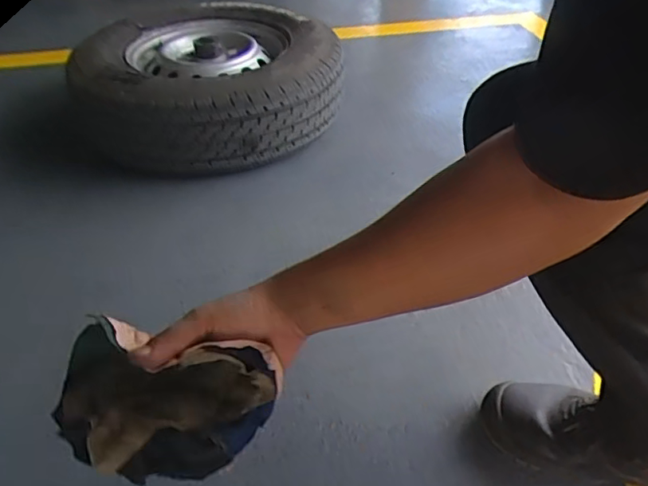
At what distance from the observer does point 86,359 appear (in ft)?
1.481

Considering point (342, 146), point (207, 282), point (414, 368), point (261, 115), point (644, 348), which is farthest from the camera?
point (342, 146)

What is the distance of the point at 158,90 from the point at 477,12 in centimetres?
132.8

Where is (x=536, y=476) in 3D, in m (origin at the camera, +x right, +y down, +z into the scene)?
(0.261, 0.286, 0.668)

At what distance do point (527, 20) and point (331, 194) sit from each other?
3.875 feet

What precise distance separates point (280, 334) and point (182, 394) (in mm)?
90

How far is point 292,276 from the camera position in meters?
0.459

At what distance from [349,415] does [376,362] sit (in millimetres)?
109

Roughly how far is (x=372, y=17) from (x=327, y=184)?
1377 mm

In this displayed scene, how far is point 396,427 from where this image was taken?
729 millimetres

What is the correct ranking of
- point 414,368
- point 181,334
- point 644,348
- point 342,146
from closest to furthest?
1. point 181,334
2. point 644,348
3. point 414,368
4. point 342,146

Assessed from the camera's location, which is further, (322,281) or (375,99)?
(375,99)

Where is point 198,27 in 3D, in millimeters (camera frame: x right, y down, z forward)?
(-344, -593, 1498)

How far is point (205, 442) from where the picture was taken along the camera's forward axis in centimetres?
41.9

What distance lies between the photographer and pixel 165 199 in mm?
1153

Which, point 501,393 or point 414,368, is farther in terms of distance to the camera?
point 414,368

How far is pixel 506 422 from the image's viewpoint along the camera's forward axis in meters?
0.697

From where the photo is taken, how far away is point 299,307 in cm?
44.9

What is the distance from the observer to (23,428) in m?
1.005

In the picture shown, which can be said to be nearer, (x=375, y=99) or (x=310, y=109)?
(x=310, y=109)

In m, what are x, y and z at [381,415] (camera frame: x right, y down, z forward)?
(0.079, 0.236, 0.749)

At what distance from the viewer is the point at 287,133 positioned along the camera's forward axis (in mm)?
1180

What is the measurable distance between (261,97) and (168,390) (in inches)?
30.47
